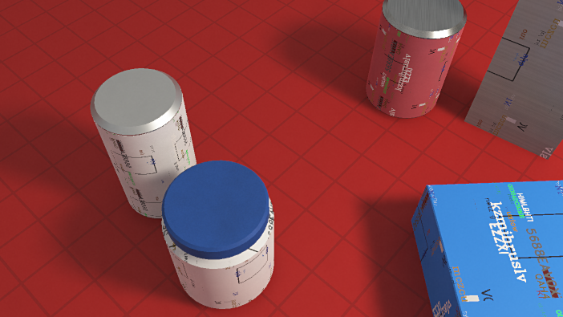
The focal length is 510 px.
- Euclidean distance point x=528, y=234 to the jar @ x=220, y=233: 22.6 cm.
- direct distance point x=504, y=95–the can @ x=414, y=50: 9.9 cm.
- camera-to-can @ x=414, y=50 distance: 44.3 cm.
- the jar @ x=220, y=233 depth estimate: 32.6 cm.
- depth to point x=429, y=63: 45.4 cm.
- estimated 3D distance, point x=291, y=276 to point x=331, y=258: 3.7 cm.
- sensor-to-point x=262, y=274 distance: 37.7 cm.
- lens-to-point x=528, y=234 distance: 37.5 cm.
